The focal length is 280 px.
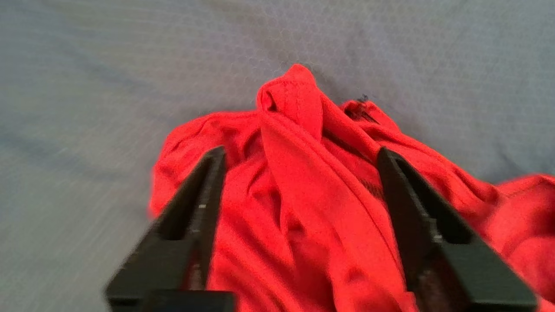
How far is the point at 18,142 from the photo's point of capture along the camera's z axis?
0.161m

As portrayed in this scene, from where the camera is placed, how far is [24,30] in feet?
0.556

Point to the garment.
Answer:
(304, 194)

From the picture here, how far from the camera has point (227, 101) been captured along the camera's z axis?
0.609ft

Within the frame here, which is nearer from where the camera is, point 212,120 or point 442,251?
point 442,251

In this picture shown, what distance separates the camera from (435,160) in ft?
0.599

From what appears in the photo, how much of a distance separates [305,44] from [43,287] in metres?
0.221

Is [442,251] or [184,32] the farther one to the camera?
[184,32]

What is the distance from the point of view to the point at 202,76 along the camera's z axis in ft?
0.605

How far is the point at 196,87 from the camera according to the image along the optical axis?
18.3 centimetres

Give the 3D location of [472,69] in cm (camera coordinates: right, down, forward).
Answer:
(14.4, -6.6, 20.5)

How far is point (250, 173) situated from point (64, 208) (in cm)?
11.0

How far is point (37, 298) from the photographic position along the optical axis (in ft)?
0.532

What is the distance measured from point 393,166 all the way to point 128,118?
0.508 ft

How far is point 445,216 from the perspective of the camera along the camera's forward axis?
0.257 ft

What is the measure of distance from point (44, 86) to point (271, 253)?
16.7cm

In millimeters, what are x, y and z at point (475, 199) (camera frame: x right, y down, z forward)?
(131, 28, 184)
